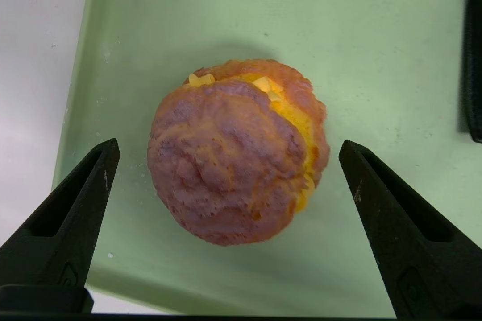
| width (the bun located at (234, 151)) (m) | 0.071 |
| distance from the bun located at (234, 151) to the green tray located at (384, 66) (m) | 0.098 |
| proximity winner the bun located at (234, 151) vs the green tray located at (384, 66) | bun |
